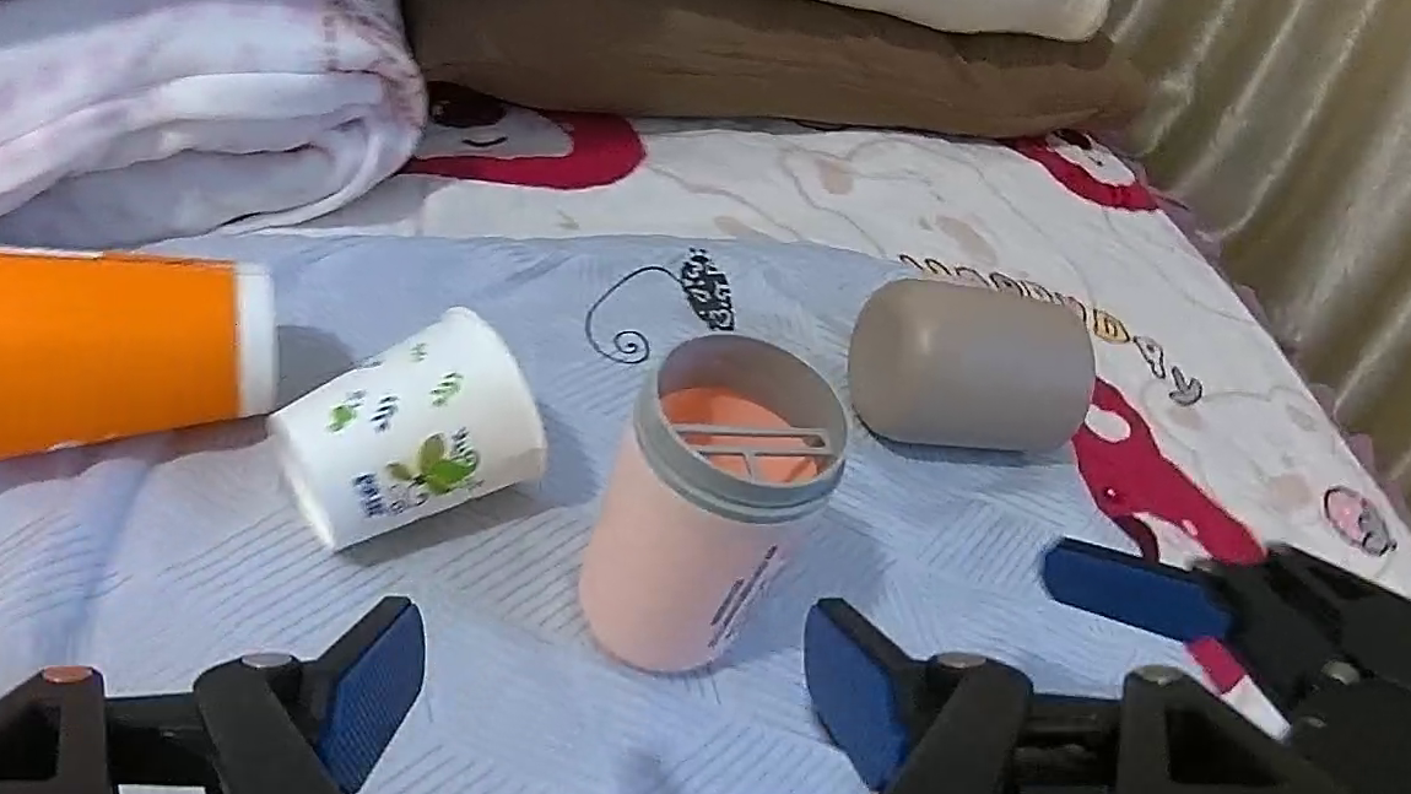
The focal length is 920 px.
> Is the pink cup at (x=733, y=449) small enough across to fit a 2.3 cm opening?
Nope
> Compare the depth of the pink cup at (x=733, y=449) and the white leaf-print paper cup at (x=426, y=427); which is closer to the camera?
The pink cup
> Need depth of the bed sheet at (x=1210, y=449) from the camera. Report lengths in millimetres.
~521 mm
